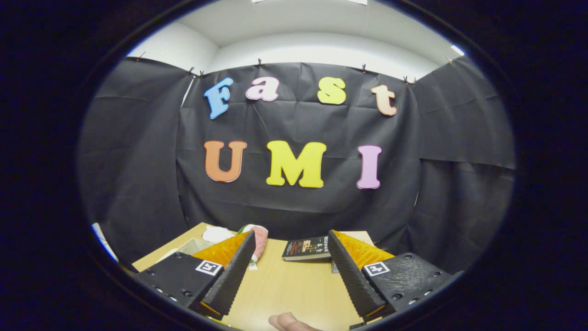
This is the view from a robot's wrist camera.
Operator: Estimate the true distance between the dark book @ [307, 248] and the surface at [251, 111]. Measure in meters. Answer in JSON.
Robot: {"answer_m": 1.001}
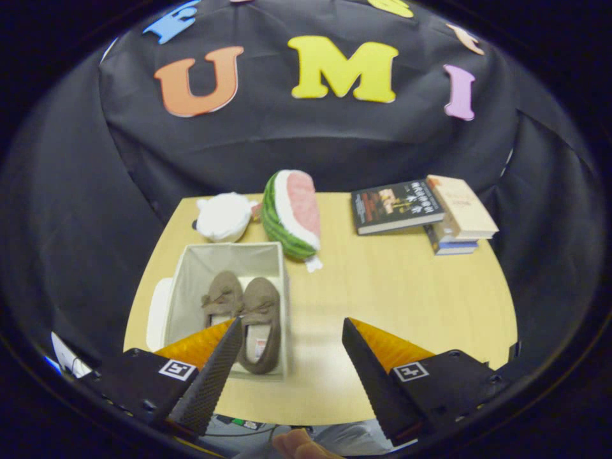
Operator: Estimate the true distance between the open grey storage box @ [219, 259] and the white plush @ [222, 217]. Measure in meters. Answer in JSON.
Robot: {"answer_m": 0.154}
